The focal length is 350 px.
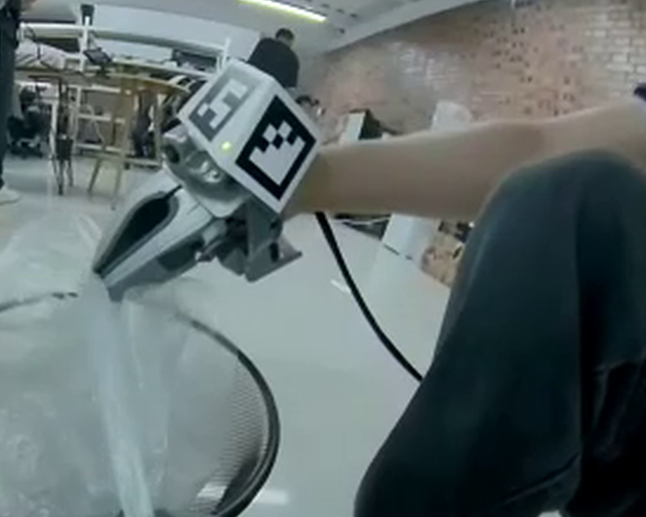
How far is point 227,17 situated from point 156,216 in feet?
19.654

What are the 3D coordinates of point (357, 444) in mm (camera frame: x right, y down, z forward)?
(85, 335, 644)

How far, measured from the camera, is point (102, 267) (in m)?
0.240

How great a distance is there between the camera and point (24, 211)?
1.266 metres

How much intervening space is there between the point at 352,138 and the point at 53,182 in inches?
120.85

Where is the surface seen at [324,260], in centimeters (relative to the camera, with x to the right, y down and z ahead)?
(0.7, 1.2, 202.8)

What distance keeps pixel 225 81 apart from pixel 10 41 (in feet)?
6.156

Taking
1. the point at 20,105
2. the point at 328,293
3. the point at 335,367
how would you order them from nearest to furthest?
the point at 335,367
the point at 328,293
the point at 20,105

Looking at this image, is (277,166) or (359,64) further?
(359,64)

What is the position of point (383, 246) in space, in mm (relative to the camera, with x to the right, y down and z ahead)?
(522, -106, 3401)

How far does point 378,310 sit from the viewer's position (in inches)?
59.67

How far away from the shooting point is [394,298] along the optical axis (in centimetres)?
179.6

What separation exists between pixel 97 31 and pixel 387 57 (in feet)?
12.090

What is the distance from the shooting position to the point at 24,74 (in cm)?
150.5

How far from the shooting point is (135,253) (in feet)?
0.779

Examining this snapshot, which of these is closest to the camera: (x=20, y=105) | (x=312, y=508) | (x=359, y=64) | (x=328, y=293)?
(x=312, y=508)

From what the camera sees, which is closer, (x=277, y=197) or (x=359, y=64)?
(x=277, y=197)

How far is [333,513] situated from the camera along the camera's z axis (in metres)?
0.467

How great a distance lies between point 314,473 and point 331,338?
21.37 inches

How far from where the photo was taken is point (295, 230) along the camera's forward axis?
2.709 m

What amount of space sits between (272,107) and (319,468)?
533 mm

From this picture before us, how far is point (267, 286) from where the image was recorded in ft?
4.245
